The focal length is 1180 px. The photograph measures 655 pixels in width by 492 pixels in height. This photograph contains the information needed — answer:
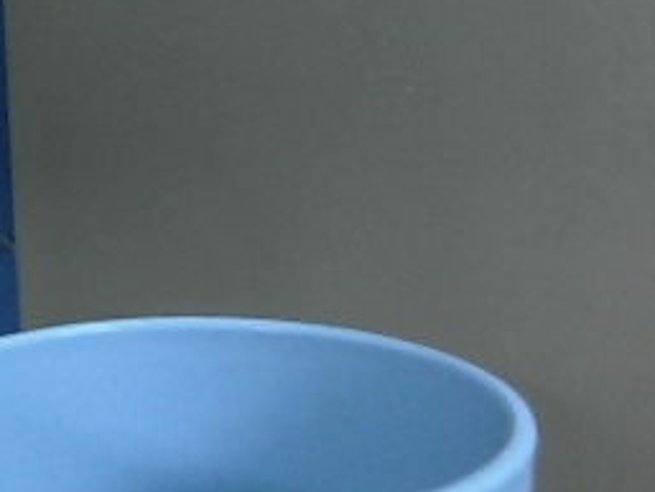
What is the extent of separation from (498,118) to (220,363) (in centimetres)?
5.9

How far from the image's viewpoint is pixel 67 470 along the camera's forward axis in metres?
0.17

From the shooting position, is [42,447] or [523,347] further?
[523,347]

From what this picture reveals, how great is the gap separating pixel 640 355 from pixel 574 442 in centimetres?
1.7

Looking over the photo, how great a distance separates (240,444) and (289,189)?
0.133 feet

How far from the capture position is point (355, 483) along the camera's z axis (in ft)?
0.57

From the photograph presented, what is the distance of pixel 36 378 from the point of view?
0.17 m

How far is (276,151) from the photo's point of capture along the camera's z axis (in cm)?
18.9

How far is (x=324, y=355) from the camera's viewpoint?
0.589ft

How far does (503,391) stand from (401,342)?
16 millimetres

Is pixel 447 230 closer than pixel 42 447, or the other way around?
pixel 42 447

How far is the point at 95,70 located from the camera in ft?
0.60

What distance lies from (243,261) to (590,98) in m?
0.06

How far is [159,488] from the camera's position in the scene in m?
0.17

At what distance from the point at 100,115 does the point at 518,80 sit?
67 mm

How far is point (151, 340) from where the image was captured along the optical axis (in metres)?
0.18

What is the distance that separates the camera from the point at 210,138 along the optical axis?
187 mm

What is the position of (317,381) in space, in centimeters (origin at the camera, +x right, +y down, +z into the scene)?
(-0.2, 2.0, 17.9)

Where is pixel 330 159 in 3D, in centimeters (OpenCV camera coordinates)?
(0.0, -1.4, 19.0)

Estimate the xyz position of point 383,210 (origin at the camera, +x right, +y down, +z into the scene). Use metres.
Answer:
(0.009, -0.006, 0.192)
